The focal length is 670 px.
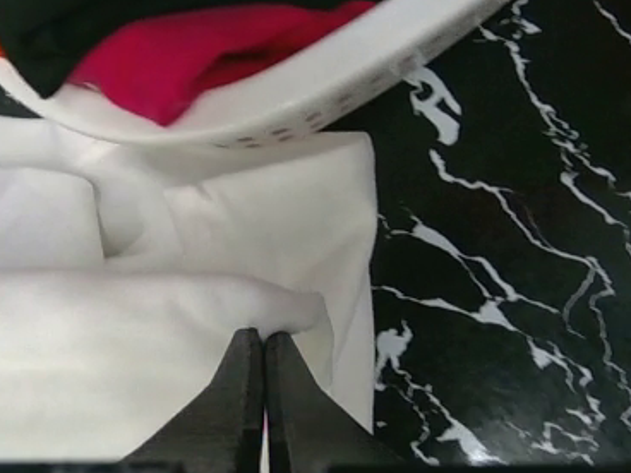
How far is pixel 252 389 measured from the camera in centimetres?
10.8

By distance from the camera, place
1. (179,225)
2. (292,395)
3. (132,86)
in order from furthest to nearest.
(179,225)
(132,86)
(292,395)

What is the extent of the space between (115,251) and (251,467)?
0.152 metres

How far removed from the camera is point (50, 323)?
168 mm

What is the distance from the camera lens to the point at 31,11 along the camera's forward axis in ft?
0.443

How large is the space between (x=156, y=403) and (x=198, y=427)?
0.074 meters

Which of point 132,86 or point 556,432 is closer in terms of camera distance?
point 132,86

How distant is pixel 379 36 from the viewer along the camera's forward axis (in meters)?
0.155

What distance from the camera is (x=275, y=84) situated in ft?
0.510

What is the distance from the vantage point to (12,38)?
0.143 m

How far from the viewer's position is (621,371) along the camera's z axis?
0.214 m

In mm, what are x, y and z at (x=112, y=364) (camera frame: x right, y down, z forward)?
(-51, 32, 164)

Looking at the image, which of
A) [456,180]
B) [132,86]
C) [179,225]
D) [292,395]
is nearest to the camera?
[292,395]

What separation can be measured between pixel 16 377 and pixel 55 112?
0.227 feet

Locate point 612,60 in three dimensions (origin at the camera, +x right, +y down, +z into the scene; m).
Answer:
(0.100, -0.059, 0.234)

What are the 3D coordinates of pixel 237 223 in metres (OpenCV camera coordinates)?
(-0.024, -0.004, 0.202)

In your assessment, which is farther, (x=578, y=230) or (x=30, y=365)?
(x=578, y=230)

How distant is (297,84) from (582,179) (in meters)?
0.118

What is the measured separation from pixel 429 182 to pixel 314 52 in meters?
0.091

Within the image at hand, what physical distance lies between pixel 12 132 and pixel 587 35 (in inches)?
8.25

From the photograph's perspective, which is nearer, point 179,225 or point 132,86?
point 132,86

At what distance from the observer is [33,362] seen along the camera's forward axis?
0.550 ft

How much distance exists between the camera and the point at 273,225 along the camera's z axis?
7.98 inches
